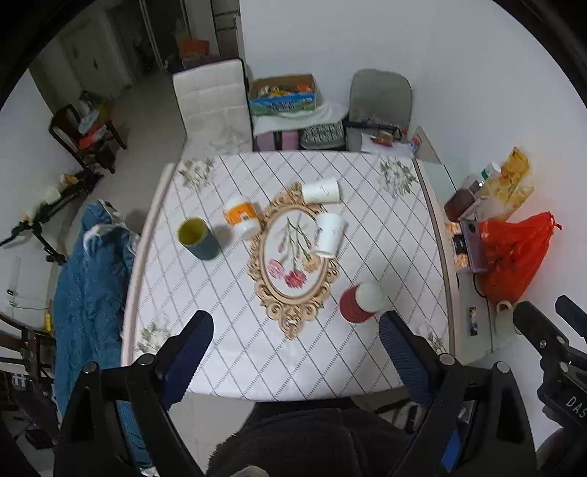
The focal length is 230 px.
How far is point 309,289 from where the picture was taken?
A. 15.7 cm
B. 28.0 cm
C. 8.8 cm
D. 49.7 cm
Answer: D
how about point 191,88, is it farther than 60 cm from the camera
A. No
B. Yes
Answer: B
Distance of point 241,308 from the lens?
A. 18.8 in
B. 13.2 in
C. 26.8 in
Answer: A
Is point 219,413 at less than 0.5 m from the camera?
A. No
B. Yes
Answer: A
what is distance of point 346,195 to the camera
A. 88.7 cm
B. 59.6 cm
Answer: B
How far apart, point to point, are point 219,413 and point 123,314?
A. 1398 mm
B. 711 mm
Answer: B
